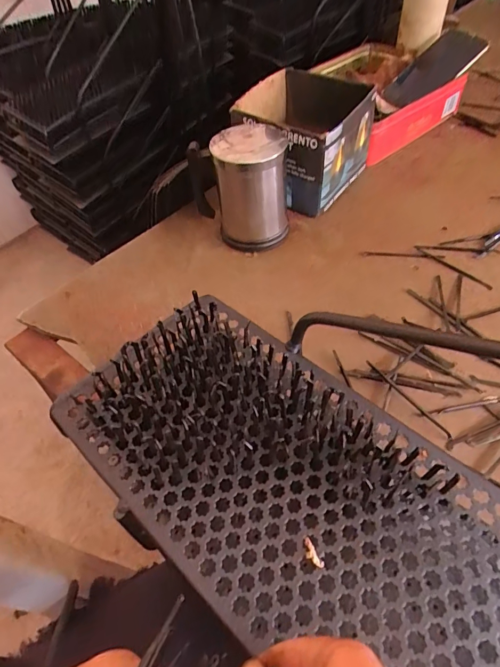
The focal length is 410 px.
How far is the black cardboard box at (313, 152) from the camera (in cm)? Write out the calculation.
Endpoints: (304, 70), (304, 215)
Real size: about 18.6 cm
Apparent size = 215 - 70 = 145 px
Distance from the camera = focal length * real size / apparent size = 410 * 18.6 / 145 = 52.6 cm
